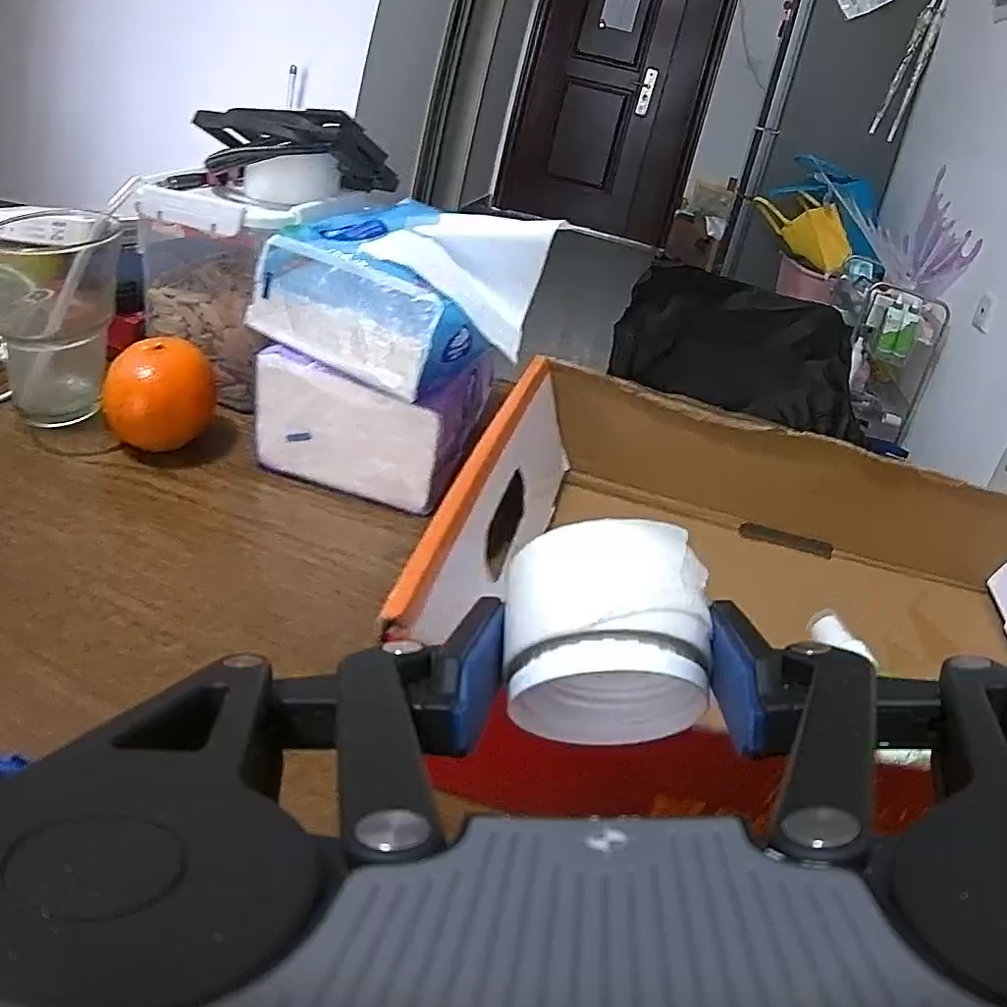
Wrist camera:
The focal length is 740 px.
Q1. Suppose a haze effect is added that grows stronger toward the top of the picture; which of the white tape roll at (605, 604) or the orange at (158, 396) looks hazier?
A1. the orange

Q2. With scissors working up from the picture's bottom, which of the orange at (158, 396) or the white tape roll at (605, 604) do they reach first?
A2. the white tape roll

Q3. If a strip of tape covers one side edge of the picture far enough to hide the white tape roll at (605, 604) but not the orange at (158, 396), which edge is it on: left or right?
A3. right

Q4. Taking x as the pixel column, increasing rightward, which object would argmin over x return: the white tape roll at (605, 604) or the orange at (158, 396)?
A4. the orange

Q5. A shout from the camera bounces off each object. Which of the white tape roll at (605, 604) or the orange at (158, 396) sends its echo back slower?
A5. the orange

